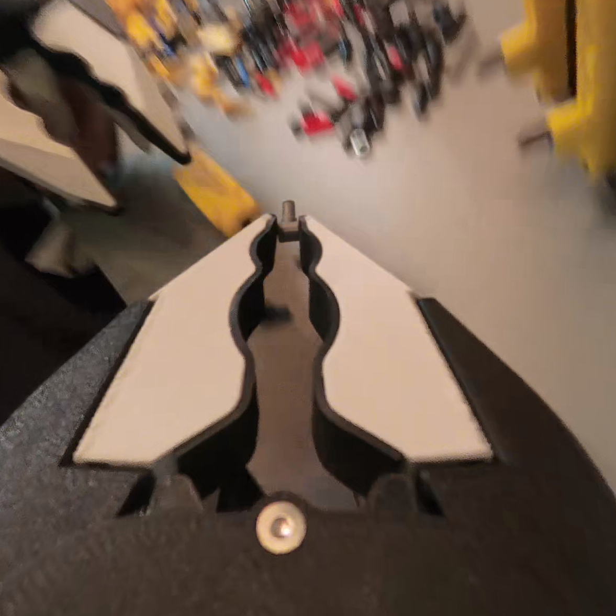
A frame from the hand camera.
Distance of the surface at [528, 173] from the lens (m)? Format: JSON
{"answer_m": 0.151}
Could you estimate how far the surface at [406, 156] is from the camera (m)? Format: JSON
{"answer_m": 0.178}
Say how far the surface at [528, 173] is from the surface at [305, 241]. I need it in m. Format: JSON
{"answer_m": 0.088}
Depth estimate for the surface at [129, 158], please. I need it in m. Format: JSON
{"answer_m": 0.292}
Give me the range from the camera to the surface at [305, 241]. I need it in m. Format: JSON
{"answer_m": 0.131}
